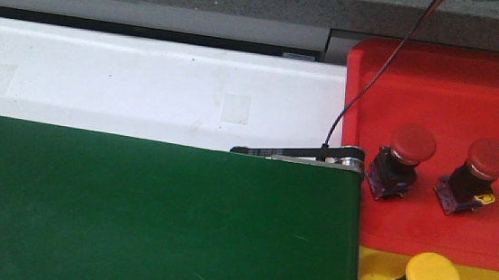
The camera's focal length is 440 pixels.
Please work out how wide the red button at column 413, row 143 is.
Close to 3.7 cm.
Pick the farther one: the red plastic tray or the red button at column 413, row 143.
It's the red plastic tray.
